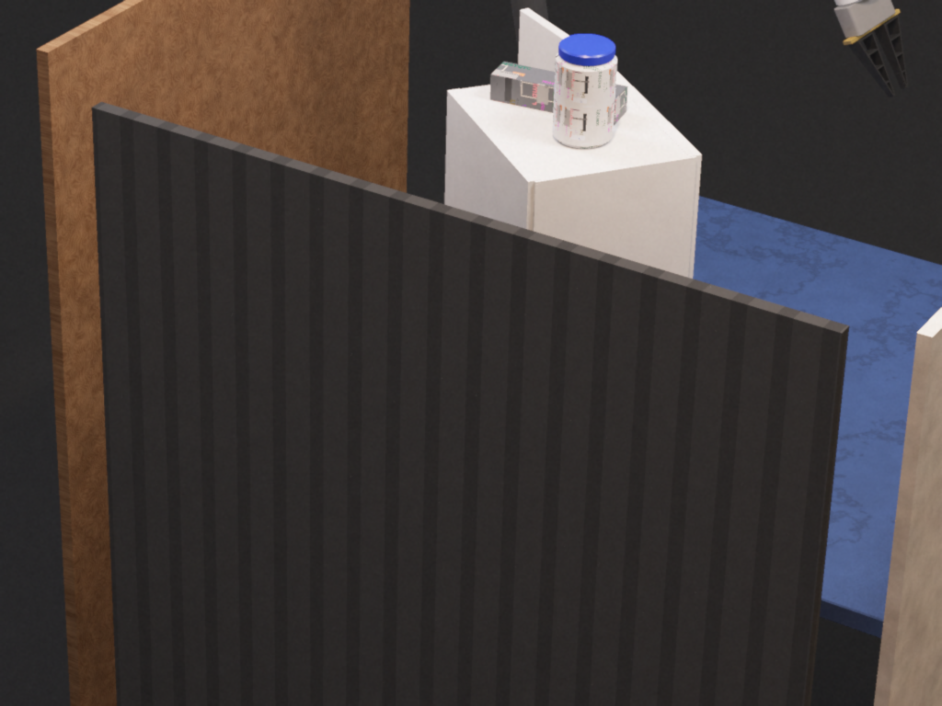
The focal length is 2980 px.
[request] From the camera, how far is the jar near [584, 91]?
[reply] 3.9 metres
